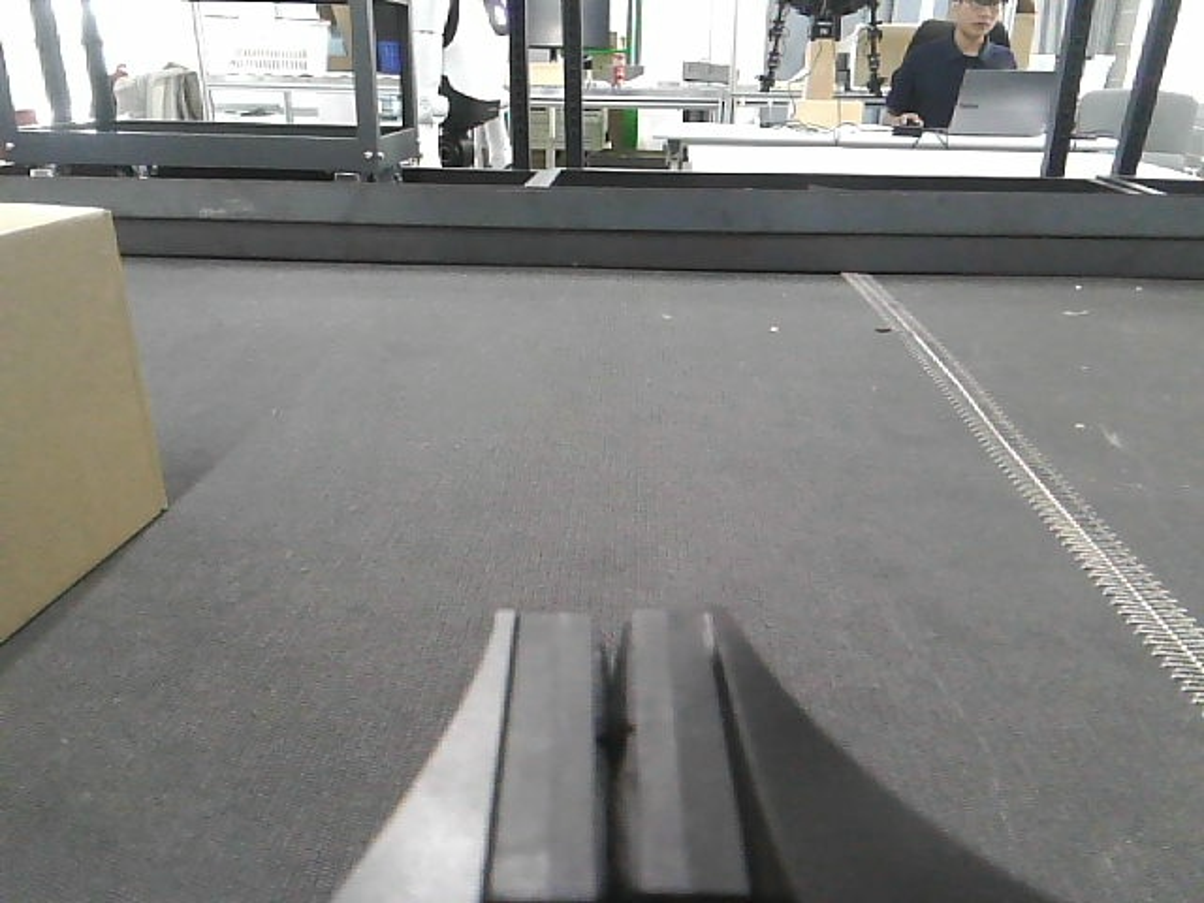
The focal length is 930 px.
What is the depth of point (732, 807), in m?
0.078
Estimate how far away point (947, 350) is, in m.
0.727
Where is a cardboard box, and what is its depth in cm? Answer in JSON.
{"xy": [81, 475], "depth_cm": 42.0}
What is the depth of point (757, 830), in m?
0.073
